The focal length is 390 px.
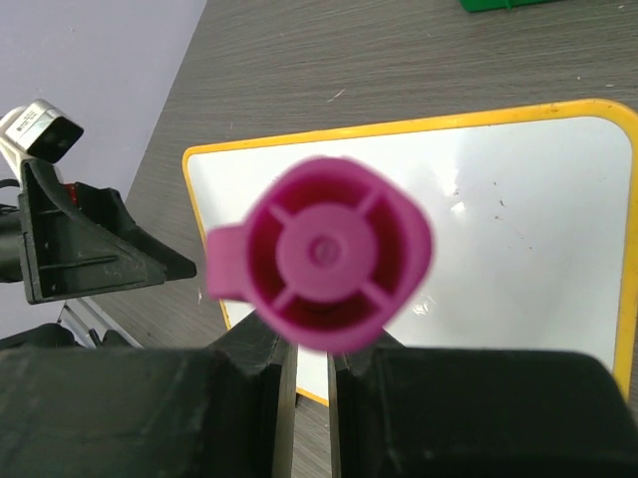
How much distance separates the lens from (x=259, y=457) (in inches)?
2.51

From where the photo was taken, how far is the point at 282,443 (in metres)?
0.072

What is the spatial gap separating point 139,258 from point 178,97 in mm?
502

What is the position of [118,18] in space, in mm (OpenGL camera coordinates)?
(-359, 391, -684)

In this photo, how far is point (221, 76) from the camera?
61.4 centimetres

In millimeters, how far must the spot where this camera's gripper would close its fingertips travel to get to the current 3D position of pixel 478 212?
83

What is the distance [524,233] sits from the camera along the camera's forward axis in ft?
0.541

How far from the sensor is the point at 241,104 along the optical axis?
0.554 metres

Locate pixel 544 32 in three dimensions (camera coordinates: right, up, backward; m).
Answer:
(0.179, 0.165, -0.309)

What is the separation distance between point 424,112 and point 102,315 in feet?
1.899

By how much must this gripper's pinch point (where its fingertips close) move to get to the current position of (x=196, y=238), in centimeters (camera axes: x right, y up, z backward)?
(-16.4, 1.8, -37.8)

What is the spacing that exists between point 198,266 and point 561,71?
0.433m

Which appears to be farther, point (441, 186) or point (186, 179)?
point (186, 179)

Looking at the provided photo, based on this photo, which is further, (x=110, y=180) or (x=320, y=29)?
(x=110, y=180)

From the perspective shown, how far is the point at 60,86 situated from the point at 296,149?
2.039 ft

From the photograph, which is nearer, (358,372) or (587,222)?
(358,372)

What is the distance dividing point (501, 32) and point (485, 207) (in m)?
0.244

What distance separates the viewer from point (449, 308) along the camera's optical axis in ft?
0.669

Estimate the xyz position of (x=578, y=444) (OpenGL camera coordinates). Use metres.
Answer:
(0.020, -0.016, -0.030)

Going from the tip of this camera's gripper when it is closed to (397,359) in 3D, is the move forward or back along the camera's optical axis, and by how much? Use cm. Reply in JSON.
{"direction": "back", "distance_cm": 11.4}

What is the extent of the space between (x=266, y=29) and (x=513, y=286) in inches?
21.30

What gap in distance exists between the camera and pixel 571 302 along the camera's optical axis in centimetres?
16.3

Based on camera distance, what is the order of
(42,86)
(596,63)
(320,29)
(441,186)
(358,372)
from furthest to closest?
(42,86) > (320,29) > (596,63) > (441,186) > (358,372)

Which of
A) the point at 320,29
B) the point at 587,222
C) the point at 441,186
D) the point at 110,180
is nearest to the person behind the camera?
the point at 587,222

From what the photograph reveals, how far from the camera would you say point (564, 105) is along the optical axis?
0.461ft

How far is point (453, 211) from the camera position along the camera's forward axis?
7.21 inches

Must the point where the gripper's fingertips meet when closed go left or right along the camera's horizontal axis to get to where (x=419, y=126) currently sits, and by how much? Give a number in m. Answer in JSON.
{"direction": "right", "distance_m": 0.048}
